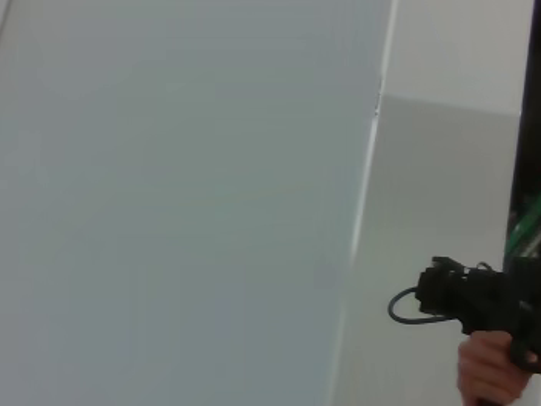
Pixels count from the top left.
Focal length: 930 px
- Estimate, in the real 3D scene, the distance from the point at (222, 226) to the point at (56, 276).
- Going straight from the point at (222, 226) to the point at (56, 276) covers 160 mm.
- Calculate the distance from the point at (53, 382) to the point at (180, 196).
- The estimated distance from the point at (180, 196) to the point at (53, 382) is 209 mm.
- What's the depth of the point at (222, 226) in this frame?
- The point at (222, 226) has a depth from the camera of 875 mm.
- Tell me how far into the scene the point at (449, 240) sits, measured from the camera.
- Measured from the camera, the point at (449, 240) is 1834 mm away.
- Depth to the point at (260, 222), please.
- The point at (260, 222) sits 880 mm from the camera.
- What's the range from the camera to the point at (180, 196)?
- From the lens, the point at (180, 196) is about 882 mm away.
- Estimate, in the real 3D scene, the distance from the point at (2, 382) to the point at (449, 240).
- Straight-line distance, the point at (2, 382) to the point at (449, 240): 1181 mm.
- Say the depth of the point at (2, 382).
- In this image, the depth of the point at (2, 382) is roughly 808 mm.
